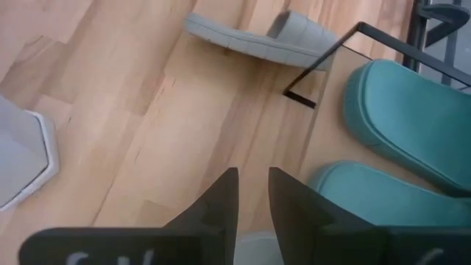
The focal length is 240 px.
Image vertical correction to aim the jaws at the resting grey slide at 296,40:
Up
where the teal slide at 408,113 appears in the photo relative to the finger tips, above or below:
Above
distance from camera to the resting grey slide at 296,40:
30.3 cm
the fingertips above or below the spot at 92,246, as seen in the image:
Above
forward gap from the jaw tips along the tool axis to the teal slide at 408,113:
10.9 cm
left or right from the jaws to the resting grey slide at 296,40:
Right
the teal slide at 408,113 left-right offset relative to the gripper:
14.6 cm right
